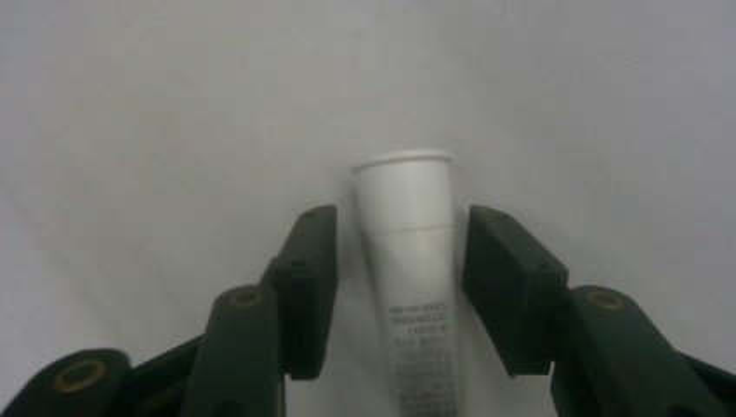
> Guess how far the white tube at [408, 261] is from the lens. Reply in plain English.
The white tube at [408, 261] is at a depth of 9.0 centimetres.
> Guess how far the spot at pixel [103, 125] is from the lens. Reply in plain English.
The spot at pixel [103, 125] is at a depth of 12.3 centimetres.
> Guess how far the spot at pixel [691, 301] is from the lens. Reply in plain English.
The spot at pixel [691, 301] is at a depth of 10.8 centimetres.
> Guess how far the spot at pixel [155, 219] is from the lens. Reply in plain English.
The spot at pixel [155, 219] is at a depth of 12.0 centimetres.
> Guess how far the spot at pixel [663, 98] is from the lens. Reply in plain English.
The spot at pixel [663, 98] is at a depth of 11.3 centimetres.
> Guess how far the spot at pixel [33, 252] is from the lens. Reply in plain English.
The spot at pixel [33, 252] is at a depth of 12.1 centimetres.
